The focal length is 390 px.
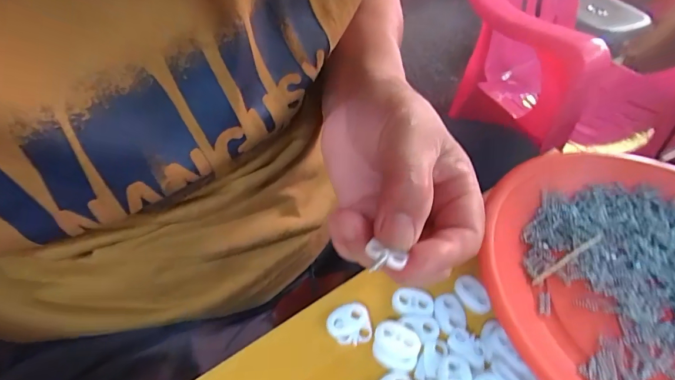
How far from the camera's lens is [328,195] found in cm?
31.9

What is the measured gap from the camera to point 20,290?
23.6 centimetres

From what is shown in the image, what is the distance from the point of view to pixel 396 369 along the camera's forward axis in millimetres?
185

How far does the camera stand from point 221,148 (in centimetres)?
21.8

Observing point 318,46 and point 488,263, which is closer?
point 488,263

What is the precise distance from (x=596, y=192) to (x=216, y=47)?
0.254 meters

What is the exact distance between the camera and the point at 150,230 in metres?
0.226

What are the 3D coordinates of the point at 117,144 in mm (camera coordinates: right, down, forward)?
(-103, -21, 183)

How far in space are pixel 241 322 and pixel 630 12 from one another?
143.4 centimetres

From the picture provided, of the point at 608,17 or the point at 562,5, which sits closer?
the point at 562,5

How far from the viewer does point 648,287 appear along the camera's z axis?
22.0 cm

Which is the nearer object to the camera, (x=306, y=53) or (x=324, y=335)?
(x=324, y=335)

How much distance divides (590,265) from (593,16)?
1.306 m

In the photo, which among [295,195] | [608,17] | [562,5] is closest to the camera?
[295,195]

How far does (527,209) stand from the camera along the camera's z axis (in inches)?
9.83

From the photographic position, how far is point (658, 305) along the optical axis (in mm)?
214

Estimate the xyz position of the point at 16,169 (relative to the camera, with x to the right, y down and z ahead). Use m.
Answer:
(-0.135, -0.009, 0.164)

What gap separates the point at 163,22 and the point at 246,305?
0.647 feet

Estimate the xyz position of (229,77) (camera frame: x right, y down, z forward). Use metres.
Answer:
(-0.057, -0.060, 0.208)

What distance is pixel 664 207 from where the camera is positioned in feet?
0.824

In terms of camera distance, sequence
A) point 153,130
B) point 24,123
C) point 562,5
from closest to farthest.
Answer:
point 24,123
point 153,130
point 562,5

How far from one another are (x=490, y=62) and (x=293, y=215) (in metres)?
0.716

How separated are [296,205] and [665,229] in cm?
23.7
